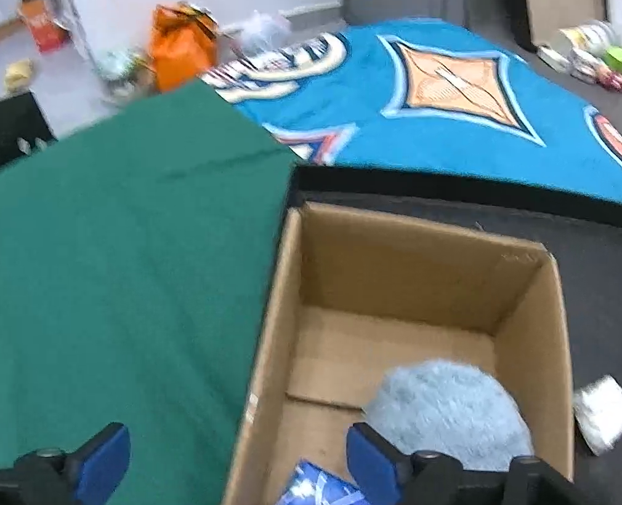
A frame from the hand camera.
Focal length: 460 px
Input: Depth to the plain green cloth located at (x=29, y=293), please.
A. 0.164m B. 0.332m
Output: B
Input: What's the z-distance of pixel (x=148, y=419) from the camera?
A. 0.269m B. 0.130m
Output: A
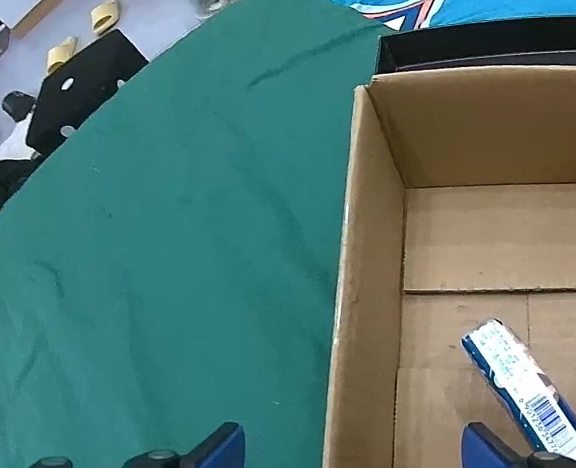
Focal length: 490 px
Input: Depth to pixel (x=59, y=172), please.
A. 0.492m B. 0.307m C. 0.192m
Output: A
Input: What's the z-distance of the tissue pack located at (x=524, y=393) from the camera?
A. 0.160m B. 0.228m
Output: A
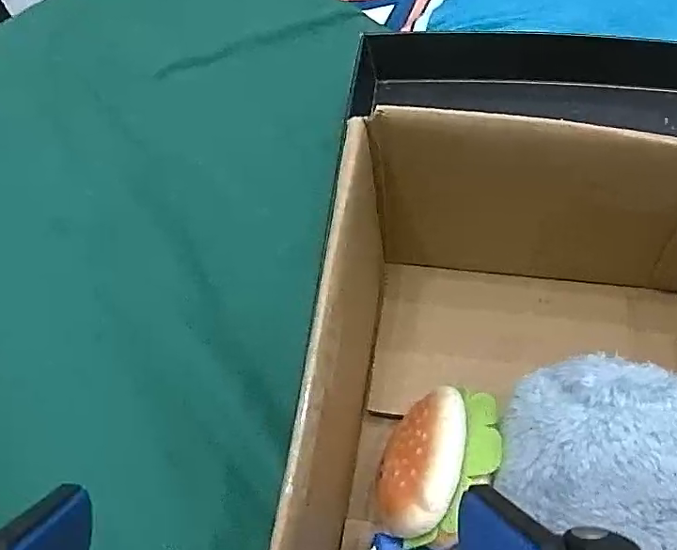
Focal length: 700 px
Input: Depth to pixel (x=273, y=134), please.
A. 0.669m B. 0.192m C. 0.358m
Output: C
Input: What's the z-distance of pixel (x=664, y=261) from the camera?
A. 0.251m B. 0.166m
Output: A
